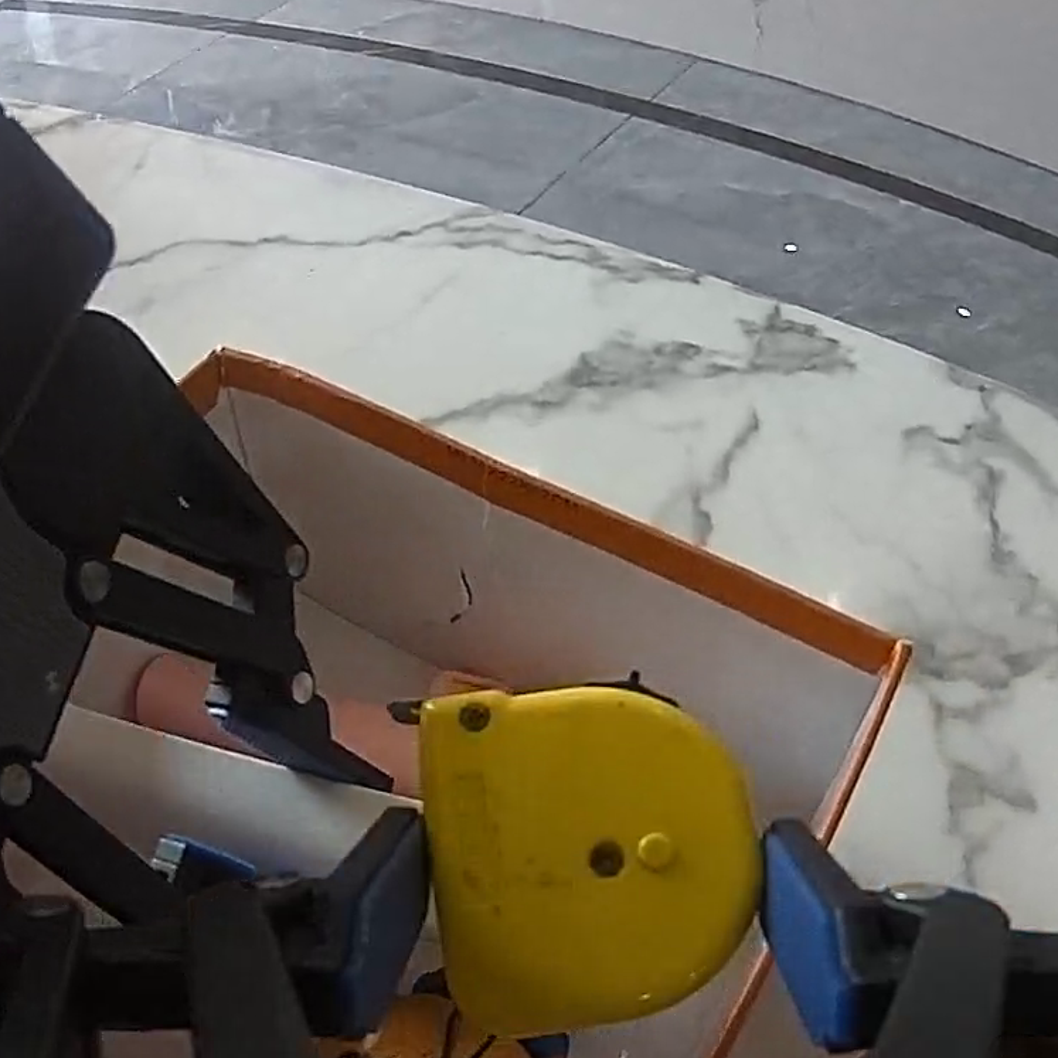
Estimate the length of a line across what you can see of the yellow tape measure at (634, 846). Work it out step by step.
Real span ≈ 3.9 cm
Endpoints: (432, 874), (755, 830)
Apparent span = √((755 − 432)² + (874 − 830)²) = 326 px
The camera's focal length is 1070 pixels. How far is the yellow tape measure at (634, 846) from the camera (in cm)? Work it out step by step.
Depth = focal length × real span / apparent span = 1070 × 3.9 / 326 = 12.8 cm
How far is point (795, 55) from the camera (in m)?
1.517
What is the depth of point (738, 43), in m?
1.544
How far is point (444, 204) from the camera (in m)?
0.561
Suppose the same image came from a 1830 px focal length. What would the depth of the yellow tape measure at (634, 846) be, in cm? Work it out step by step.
Depth = focal length × real span / apparent span = 1830 × 3.9 / 326 = 21.9 cm
